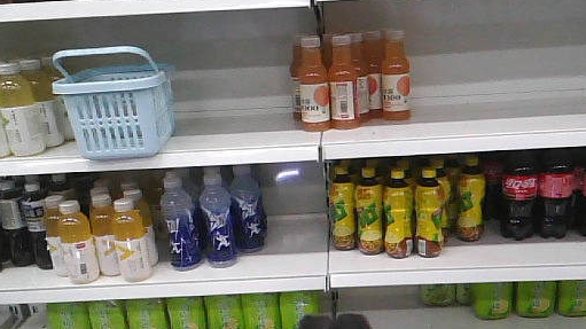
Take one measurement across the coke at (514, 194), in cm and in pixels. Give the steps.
Actual size ≈ 7.5 cm
Edge pixels: (503, 194), (536, 196)
Size in the image = √((536 − 503)² + (196 − 194)²) = 33 px
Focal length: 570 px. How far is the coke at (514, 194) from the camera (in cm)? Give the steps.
Distance from the camera = focal length × actual size ÷ size in the image = 570 × 7.5 ÷ 33 = 129.5 cm
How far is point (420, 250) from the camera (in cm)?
130.1
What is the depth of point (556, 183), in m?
1.302
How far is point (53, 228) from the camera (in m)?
1.282
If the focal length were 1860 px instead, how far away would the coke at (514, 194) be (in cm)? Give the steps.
Distance from the camera = focal length × actual size ÷ size in the image = 1860 × 7.5 ÷ 33 = 422.7 cm
